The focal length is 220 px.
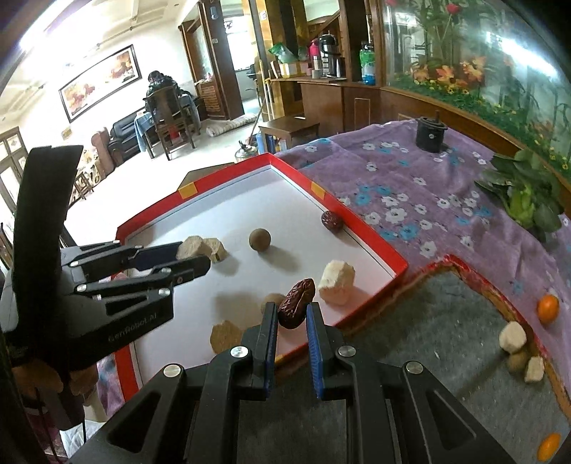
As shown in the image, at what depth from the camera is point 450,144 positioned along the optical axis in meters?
0.354

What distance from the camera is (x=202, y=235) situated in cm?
24.7

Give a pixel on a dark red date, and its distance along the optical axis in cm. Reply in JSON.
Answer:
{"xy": [297, 302], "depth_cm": 12.4}

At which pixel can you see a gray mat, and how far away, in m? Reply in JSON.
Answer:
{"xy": [443, 321], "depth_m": 0.146}

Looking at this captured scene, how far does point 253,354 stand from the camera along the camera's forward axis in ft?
0.256

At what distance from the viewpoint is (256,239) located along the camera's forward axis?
20.7cm

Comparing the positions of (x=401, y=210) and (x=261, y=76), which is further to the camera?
(x=261, y=76)

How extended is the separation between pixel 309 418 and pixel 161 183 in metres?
2.469

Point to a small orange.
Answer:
(548, 308)

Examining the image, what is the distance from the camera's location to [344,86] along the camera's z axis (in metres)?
1.049

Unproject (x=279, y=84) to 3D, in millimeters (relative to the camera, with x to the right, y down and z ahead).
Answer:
(-75, -1524, 1540)

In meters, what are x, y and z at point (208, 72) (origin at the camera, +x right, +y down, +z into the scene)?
(-1.359, -3.119, 2.643)

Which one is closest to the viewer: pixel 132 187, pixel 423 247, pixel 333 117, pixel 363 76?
pixel 423 247

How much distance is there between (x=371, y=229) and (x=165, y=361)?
0.222 meters

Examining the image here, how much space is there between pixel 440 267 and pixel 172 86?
2981mm

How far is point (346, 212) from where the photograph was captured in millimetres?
214

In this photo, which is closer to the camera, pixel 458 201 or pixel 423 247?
pixel 423 247

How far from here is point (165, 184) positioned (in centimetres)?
193.9

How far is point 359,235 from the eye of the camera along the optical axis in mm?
210

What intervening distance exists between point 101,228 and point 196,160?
132.0 centimetres
